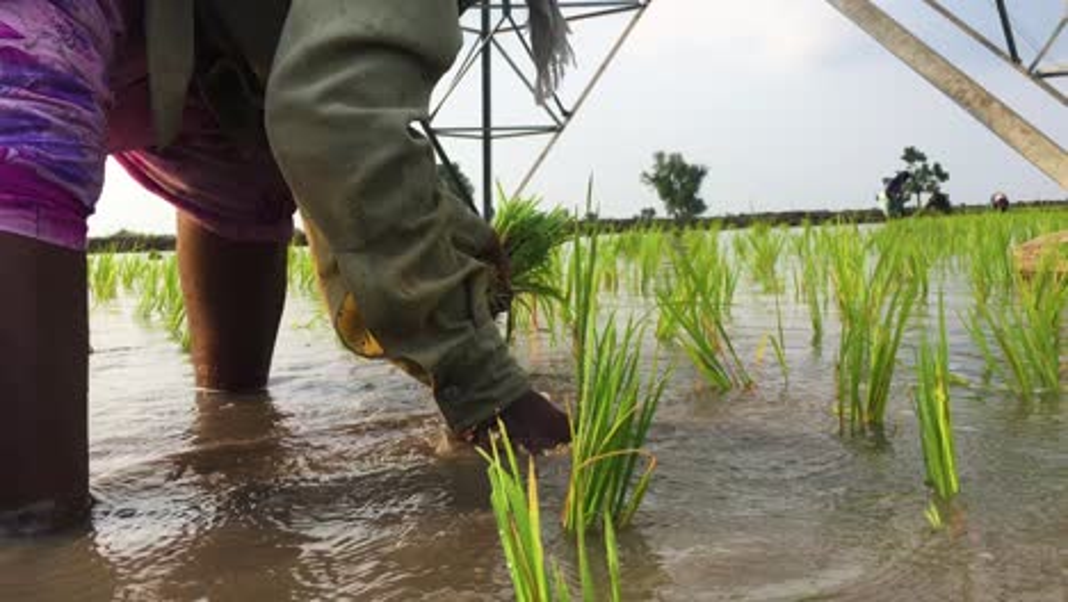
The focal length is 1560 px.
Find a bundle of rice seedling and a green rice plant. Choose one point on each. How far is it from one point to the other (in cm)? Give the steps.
Bundle of rice seedling: at (532, 256), depth ≈ 211.6 cm
Green rice plant: at (605, 404), depth ≈ 126.8 cm
Offset in the image plane ≈ 15.7 cm
Depth offset = 211.6 - 126.8 = 84.8 cm
Distance = √(offset in the image plane² + depth offset²) = √(15.7² + 84.8²) = 86.2 cm
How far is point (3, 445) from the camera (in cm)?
127.2
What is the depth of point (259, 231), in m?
1.928
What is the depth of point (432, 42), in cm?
144.6
